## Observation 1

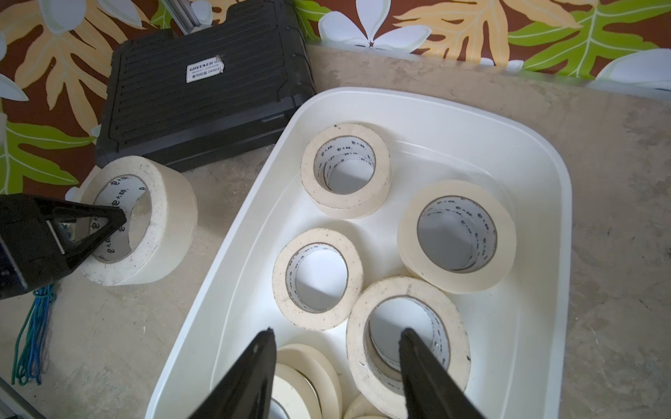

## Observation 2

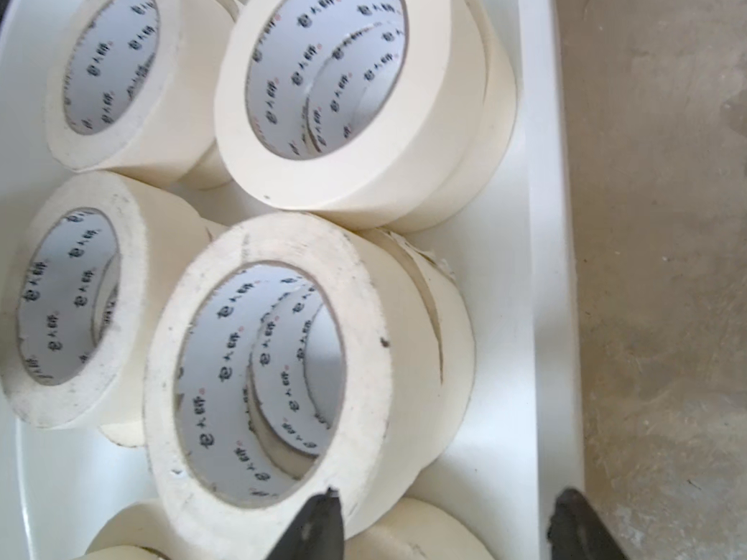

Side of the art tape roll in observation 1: left.
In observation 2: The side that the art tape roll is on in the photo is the left.
